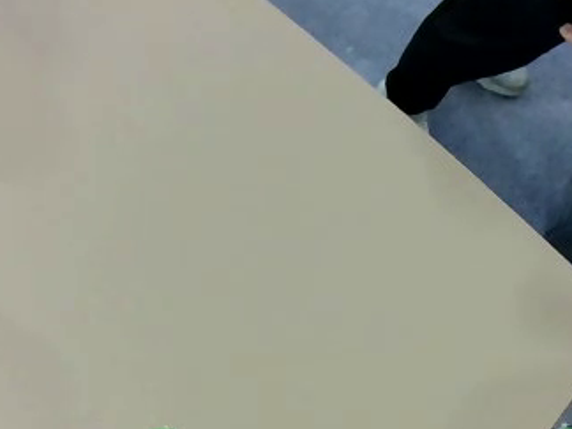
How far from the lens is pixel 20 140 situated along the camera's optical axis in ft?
2.28

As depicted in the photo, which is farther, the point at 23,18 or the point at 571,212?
the point at 571,212

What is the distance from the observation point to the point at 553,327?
2.218 ft

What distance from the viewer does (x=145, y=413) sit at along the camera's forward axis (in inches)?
25.04

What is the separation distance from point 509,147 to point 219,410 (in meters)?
1.32

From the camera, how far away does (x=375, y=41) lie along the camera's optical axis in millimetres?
1712

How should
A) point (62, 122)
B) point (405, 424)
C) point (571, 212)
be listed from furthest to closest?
point (571, 212) > point (62, 122) > point (405, 424)

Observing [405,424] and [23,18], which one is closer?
[405,424]

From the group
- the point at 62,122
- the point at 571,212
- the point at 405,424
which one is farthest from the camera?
the point at 571,212

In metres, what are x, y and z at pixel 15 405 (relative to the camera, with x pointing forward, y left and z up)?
(0.631, 0.298, -0.199)

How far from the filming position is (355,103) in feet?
2.37

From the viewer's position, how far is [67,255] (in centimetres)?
66.9

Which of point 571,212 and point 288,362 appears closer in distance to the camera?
point 288,362

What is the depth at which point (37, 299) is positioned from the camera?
0.66 meters

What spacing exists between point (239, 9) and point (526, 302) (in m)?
0.48

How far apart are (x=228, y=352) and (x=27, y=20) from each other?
473 millimetres

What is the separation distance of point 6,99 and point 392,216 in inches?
18.56

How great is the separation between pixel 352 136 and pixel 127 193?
25.5cm

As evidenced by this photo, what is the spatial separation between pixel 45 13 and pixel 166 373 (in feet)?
1.51

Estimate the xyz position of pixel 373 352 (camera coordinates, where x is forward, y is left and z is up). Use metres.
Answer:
(0.661, -0.092, -0.145)

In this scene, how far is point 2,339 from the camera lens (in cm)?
64.6

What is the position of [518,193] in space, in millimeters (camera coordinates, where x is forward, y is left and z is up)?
(1668, -630, 66)

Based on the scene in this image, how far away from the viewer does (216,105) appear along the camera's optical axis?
28.09 inches
